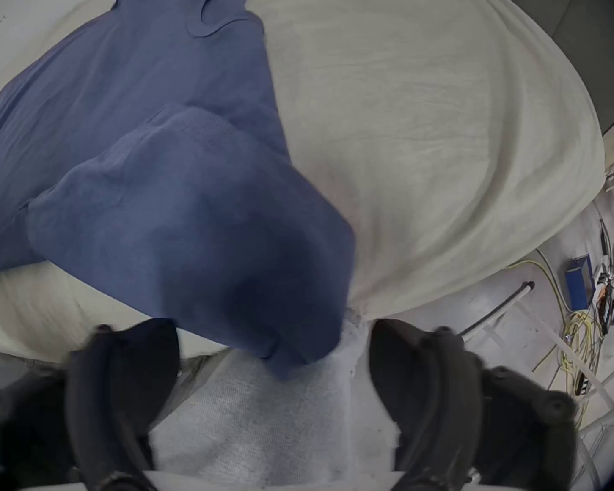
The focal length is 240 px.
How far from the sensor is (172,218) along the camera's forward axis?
10.8 cm

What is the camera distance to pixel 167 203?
0.109m

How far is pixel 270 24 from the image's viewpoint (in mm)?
155

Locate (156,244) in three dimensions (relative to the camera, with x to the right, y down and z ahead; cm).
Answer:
(-7.7, 0.1, 10.8)

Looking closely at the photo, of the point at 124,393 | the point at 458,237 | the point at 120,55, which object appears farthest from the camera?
the point at 120,55

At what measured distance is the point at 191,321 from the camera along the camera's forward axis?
10.7cm

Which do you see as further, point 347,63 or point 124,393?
point 347,63

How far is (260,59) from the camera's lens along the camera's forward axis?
0.144 m

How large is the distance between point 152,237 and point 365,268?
11.4 centimetres

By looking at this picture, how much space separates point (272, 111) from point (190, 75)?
0.085 metres

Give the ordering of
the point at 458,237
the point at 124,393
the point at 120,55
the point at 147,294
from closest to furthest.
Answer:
the point at 124,393 → the point at 147,294 → the point at 458,237 → the point at 120,55

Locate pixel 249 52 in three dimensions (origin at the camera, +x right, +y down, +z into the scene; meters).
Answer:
(-0.041, -0.152, 0.145)

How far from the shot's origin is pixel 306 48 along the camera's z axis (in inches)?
5.78

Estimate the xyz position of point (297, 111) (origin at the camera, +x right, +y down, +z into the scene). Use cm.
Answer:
(-0.4, -8.3, 13.5)

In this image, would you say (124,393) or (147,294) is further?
(147,294)

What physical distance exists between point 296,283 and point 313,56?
16.4cm

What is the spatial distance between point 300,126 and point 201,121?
0.059 metres

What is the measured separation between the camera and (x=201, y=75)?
14.1cm

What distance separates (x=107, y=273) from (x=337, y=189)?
5.56 inches

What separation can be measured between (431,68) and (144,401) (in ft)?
0.885

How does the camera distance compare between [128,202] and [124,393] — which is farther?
[128,202]

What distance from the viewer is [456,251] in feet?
0.430

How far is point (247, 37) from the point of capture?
14.9 centimetres
